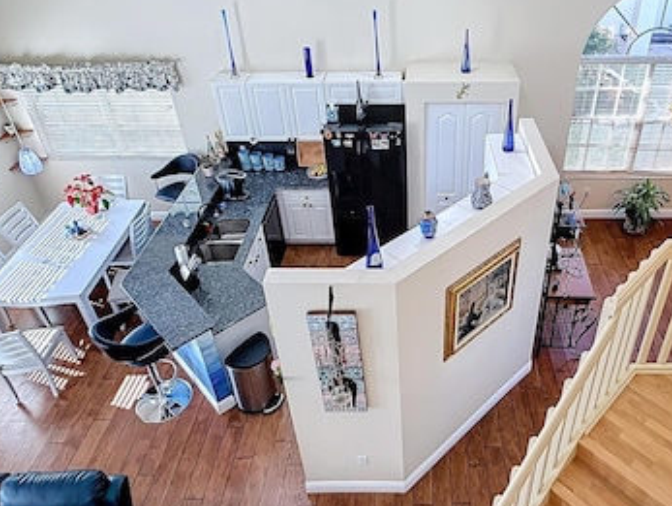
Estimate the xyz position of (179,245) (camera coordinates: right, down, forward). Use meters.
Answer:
(-1.37, -0.11, 5.02)

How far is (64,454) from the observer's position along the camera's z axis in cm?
466

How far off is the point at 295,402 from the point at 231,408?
1415 mm

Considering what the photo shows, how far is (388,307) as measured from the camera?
292 centimetres

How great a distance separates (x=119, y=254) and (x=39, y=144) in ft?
6.20

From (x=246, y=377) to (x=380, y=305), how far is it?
6.23ft

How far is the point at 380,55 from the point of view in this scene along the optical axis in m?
5.40

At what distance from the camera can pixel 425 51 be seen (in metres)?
5.31

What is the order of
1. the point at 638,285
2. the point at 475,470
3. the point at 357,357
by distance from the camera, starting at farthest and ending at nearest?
the point at 475,470 → the point at 357,357 → the point at 638,285

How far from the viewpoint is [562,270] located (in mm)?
4527

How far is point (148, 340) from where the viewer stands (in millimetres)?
4406

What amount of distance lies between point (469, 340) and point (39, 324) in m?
4.00

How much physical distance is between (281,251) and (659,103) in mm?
4761

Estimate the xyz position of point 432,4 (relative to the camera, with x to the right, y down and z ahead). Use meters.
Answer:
(1.04, -2.62, 5.01)

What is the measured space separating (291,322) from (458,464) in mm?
1971

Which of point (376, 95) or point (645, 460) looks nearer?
point (645, 460)

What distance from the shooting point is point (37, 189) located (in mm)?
7047

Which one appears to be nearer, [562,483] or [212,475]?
[562,483]

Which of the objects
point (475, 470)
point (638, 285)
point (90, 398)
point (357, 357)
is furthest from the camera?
point (90, 398)

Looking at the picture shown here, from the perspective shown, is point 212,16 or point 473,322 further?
point 212,16

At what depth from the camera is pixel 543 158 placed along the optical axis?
349cm

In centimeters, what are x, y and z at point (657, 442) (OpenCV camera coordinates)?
(178, 104, 268)

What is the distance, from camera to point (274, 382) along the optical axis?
4.65 metres
